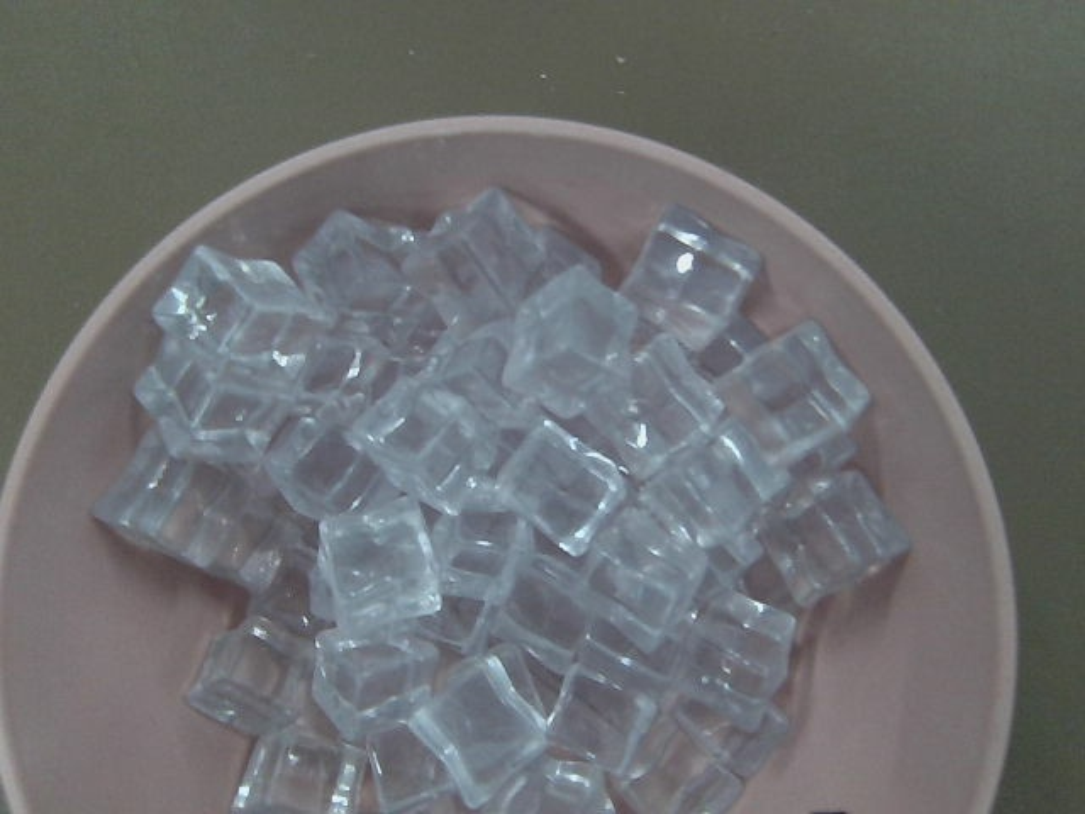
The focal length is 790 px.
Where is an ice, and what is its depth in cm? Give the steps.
Location: (690, 275)
Edges: (658, 327), (717, 232)
Size in pixels = sqrt((717 - 658)^2 + (327 - 232)^2) = 112 px
True size: about 2.4 cm
Distance = focal length * true size / size in pixels = 790 * 2.4 / 112 = 16.9 cm
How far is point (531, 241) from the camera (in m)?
0.184
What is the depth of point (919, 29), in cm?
25.1
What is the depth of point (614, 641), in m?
0.196
